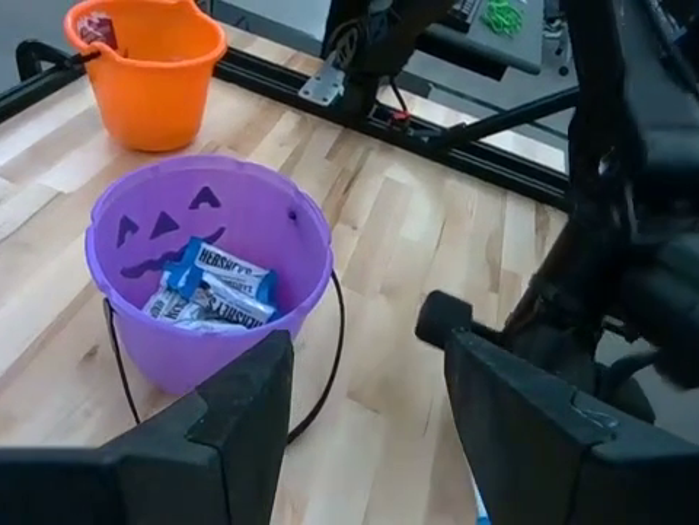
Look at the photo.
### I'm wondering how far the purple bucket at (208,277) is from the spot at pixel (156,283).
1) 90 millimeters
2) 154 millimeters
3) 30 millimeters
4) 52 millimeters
4) 52 millimeters

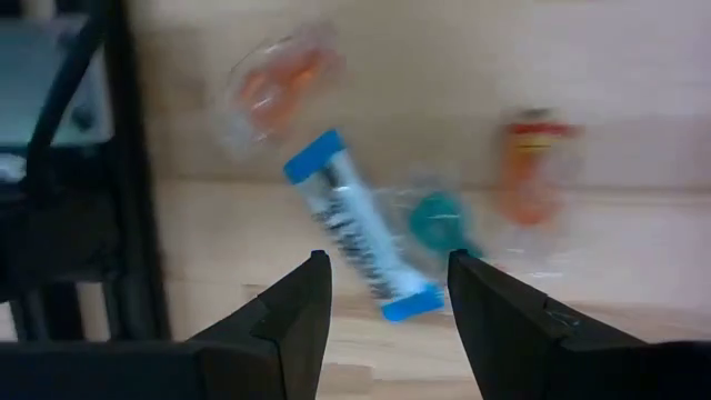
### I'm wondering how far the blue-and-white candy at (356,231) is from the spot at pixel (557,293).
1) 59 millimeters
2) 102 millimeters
2) 102 millimeters

